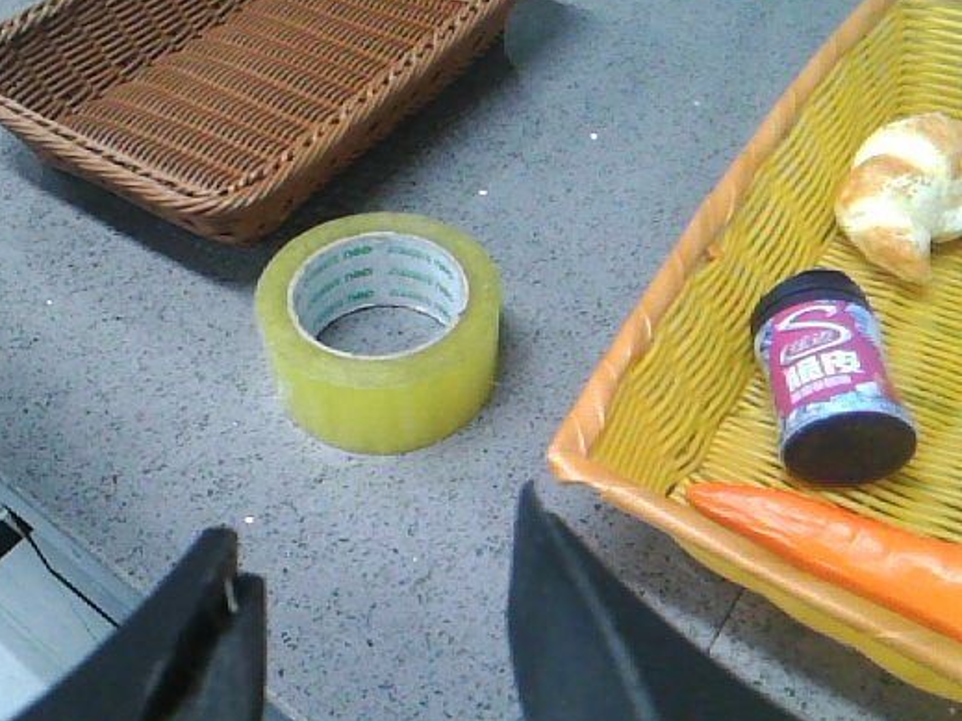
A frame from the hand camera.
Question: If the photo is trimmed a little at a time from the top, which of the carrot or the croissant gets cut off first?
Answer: the croissant

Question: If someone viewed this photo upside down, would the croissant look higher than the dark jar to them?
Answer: no

